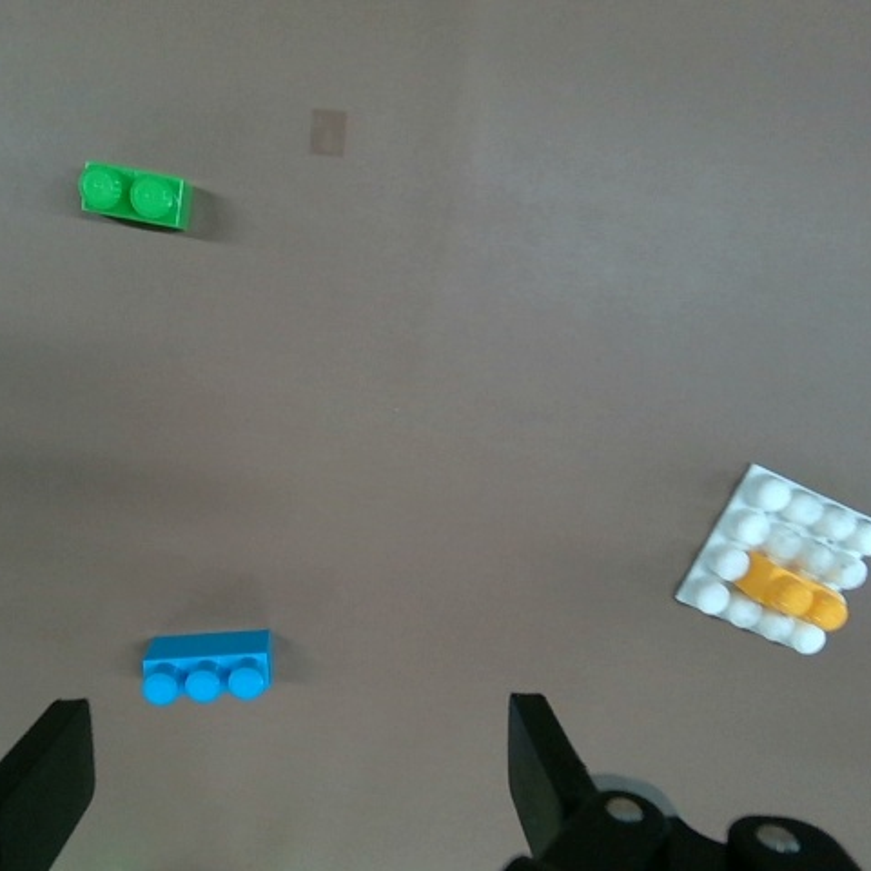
Tell me how the hand must move, in its own frame, to be at the green brick seen at 115,191. Answer: About 136 millimeters to the left, 195 millimeters up and 291 millimeters forward.
